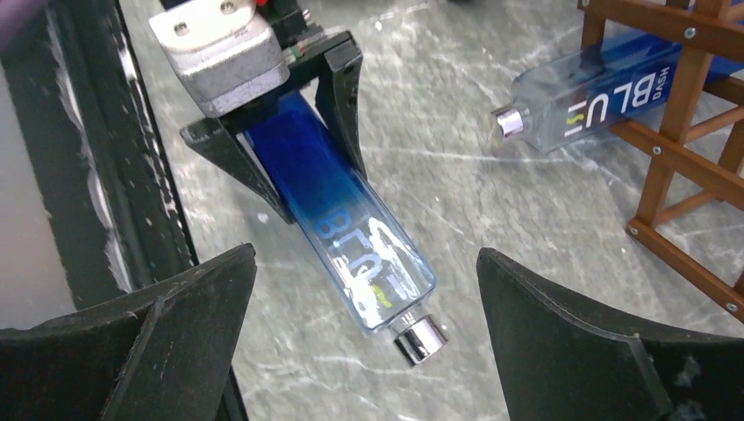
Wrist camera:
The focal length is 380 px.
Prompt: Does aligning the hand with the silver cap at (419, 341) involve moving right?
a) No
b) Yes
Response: b

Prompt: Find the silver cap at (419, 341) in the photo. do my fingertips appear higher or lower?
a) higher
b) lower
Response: a

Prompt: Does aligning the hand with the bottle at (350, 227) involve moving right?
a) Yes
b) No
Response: b

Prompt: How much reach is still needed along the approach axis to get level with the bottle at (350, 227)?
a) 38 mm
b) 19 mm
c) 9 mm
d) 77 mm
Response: d

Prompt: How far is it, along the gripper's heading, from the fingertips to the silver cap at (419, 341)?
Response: 7 mm

